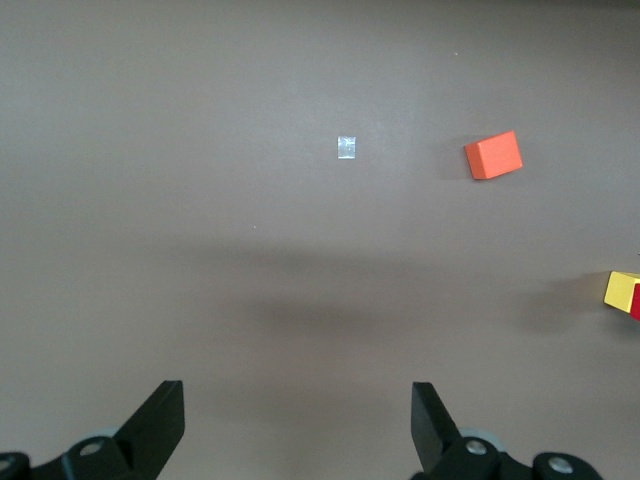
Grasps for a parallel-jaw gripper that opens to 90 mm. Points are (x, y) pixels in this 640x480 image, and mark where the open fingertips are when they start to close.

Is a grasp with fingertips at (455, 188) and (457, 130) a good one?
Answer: No

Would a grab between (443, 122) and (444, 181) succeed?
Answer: No

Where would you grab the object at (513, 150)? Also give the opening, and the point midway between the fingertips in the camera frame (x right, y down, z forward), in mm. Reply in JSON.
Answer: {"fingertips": [[479, 131], [500, 180]], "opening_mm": 73, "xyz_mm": [228, -120, 526]}

